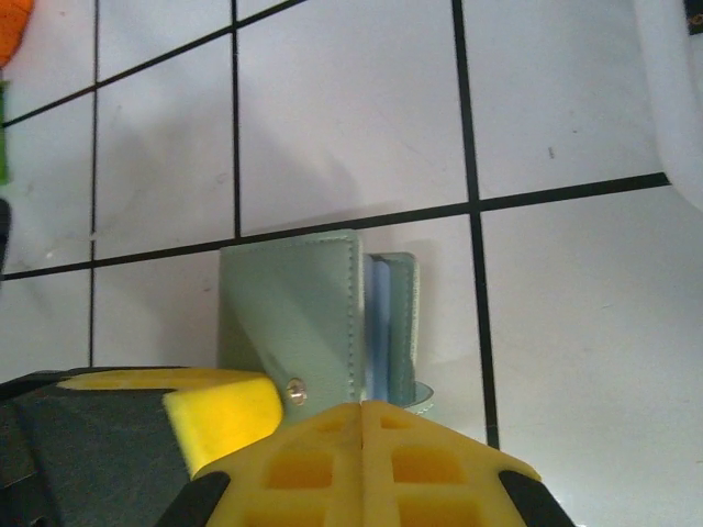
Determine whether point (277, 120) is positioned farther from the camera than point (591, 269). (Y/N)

Y.

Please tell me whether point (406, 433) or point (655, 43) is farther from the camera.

Point (655, 43).

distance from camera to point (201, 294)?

19.3 centimetres.

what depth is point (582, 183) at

12.9 centimetres.

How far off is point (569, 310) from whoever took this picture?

12.8 centimetres.

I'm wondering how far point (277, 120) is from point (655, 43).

13.2 centimetres.

